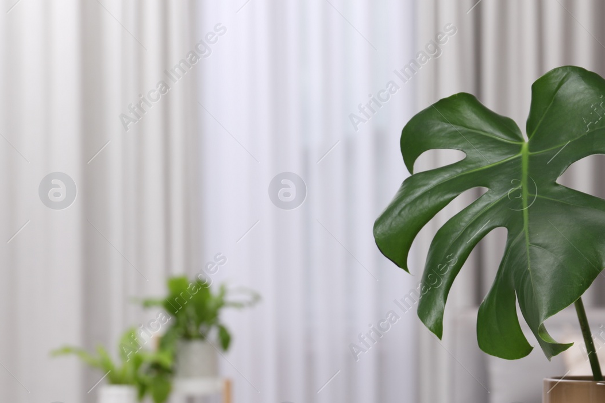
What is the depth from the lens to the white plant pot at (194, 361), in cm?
382.4
